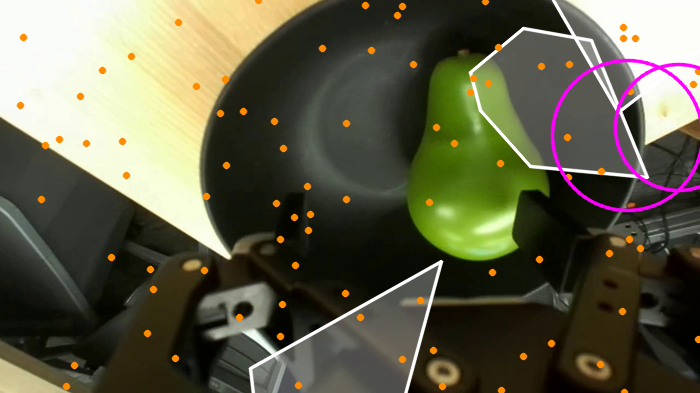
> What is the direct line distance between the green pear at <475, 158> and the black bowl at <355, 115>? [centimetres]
About 6.7 centimeters.
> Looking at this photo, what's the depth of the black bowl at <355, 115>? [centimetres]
About 20.6 centimeters.
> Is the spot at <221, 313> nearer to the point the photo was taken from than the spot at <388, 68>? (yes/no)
Yes.
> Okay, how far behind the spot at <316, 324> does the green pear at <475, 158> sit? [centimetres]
About 8.0 centimeters.
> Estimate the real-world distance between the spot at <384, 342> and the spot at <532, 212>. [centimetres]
About 9.8 centimeters.
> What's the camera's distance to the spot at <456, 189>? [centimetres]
About 17.3 centimeters.
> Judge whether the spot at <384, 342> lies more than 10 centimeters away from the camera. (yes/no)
No.
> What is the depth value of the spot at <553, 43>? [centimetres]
About 14.7 centimeters.
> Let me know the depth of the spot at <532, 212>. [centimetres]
About 14.8 centimeters.
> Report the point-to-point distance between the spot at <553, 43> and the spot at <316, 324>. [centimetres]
About 13.1 centimeters.
